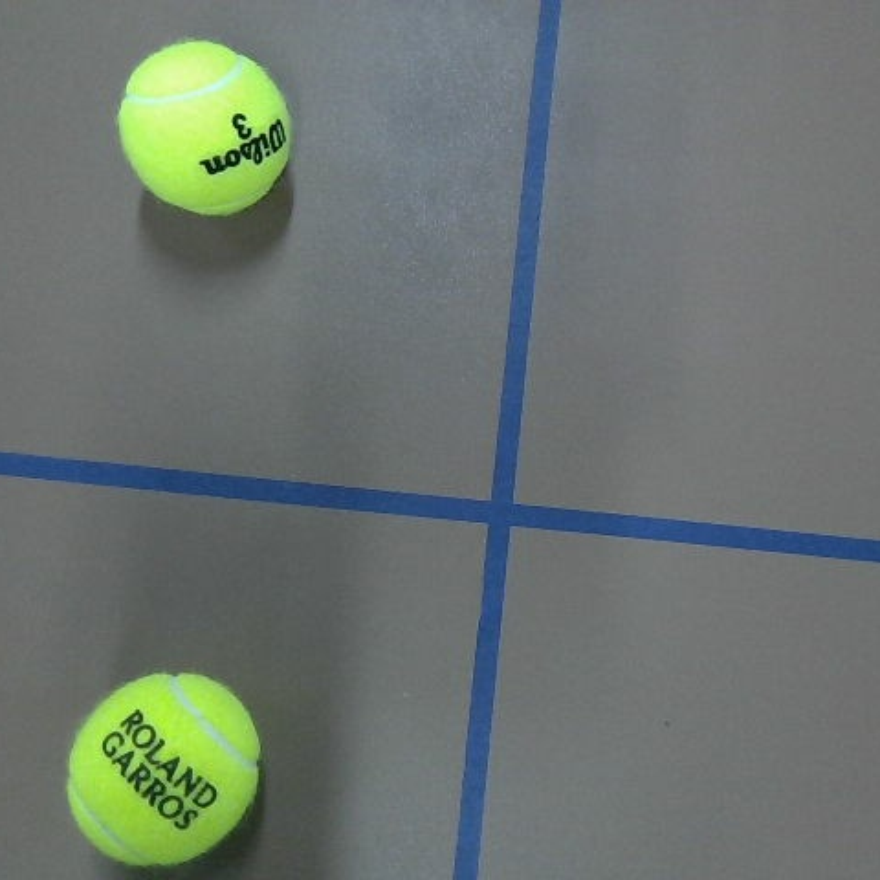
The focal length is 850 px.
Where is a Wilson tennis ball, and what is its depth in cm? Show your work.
Location: (206, 123)
Opposite edges: (179, 206), (231, 50)
Size in pixels = √((231 − 179)² + (206 − 50)²) = 164 px
Physical size ≈ 6.6 cm
Distance = focal length × physical size / size in pixels = 850 × 6.6 / 164 = 34.2 cm
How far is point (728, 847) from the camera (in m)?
0.368
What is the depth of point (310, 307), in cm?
38.9
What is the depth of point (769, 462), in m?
0.393
